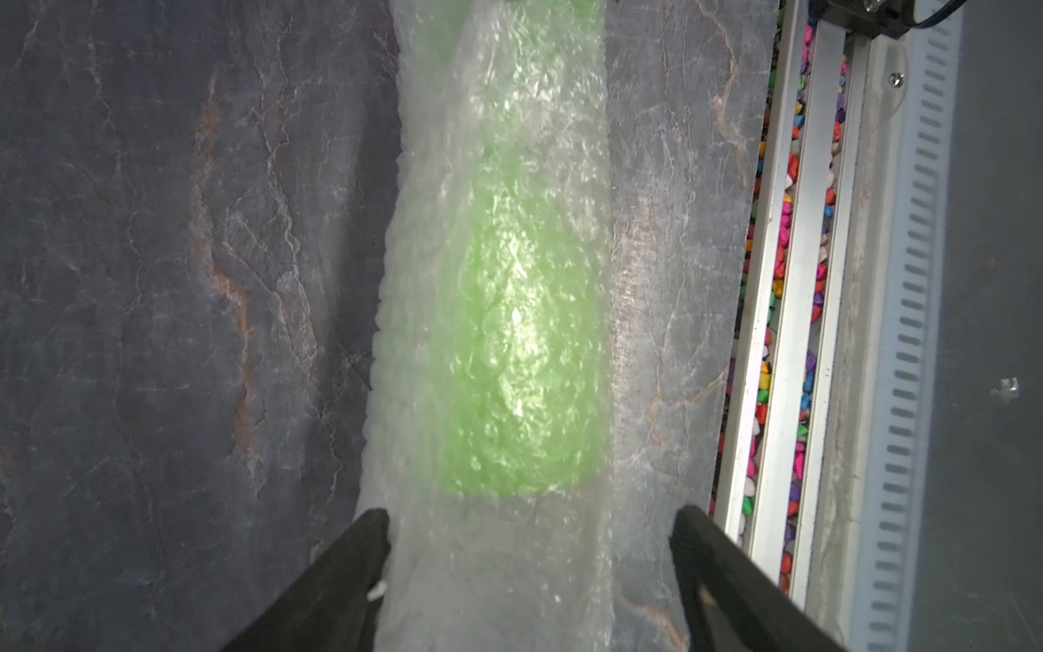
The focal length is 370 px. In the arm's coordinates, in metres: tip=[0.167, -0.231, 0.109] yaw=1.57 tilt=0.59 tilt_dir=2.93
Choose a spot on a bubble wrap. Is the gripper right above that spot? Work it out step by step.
Bubble wrap: pixel (534, 159)
Going straight down, the gripper lands at: (501, 447)
Error right in the picture ≈ 0.004 m
Error up in the picture ≈ 0.097 m
Picture right, in the arm's axes = (cos(yaw), sin(yaw)) = (cos(1.57), sin(1.57)) = (0.001, 1.000)
Picture up, in the arm's axes = (-sin(yaw), cos(yaw)) = (-1.000, 0.001)
Move = error right × picture right + error up × picture up = 0.004 × (0.001, 1.000) + 0.097 × (-1.000, 0.001) = (-0.097, 0.004) m
New position = tip + move = (0.167, -0.231) + (-0.097, 0.004) = (0.070, -0.227) m
Length of the move = √((-0.097)² + 0.004²) = 0.097 m
Lined up (within 0.02 m)? 0.097 ≥ 0.02, so no
